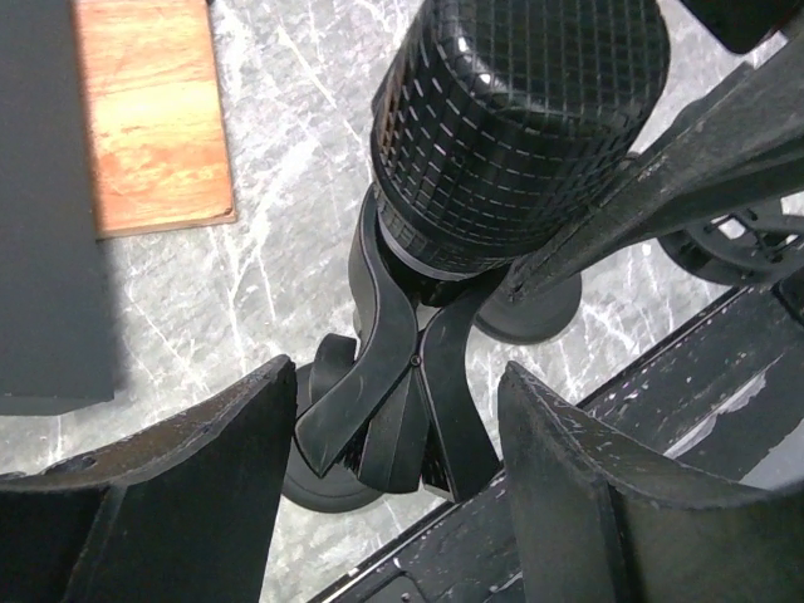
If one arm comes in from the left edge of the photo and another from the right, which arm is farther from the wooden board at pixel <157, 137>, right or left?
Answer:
Right
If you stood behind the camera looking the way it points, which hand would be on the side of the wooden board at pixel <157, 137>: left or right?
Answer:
Left
